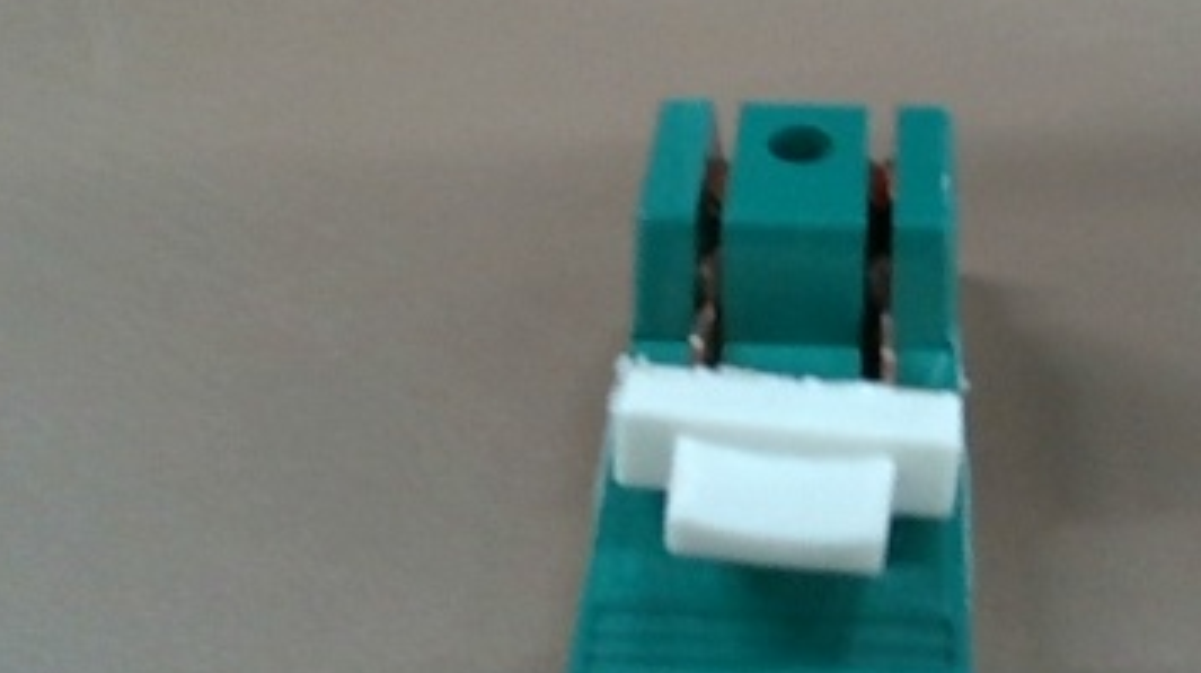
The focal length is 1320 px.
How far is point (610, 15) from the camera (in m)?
0.295
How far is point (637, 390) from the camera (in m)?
0.144
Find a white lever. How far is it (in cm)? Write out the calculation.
Pixel: (789, 471)
Edges: (664, 496), (889, 519)
Apparent size = sqrt((889 - 664)^2 + (519 - 496)^2) = 226 px
Physical size: about 2.3 cm
Depth = focal length * physical size / apparent size = 1320 * 2.3 / 226 = 13.4 cm
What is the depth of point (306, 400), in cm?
21.0
